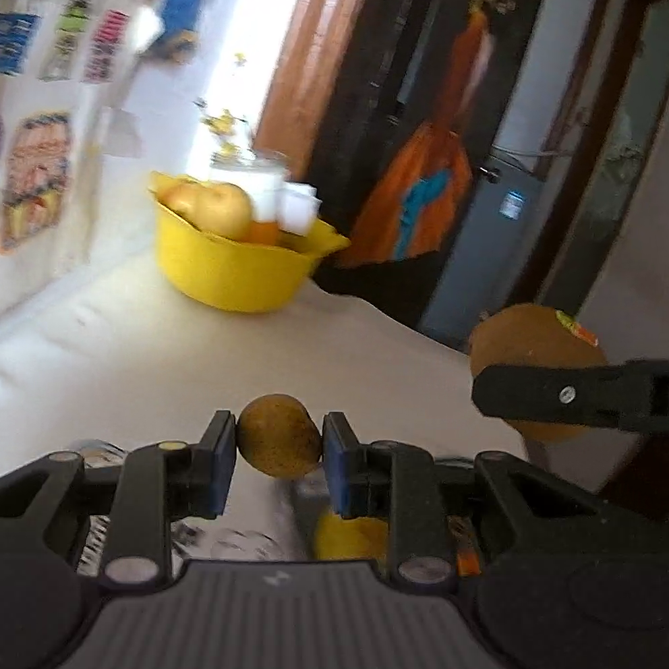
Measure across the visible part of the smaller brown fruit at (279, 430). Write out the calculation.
Real span ≈ 2.6 cm
Edges: (279, 394), (279, 479)
Span in the image = 479 - 394 = 85 px
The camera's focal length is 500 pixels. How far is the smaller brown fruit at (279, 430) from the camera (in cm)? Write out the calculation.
Depth = focal length × real span / span in the image = 500 × 2.6 / 85 = 15.3 cm
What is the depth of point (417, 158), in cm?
102.3
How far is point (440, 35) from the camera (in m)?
0.83
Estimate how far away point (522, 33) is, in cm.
114.7
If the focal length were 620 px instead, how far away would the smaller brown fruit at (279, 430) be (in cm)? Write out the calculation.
Depth = focal length × real span / span in the image = 620 × 2.6 / 85 = 19.0 cm
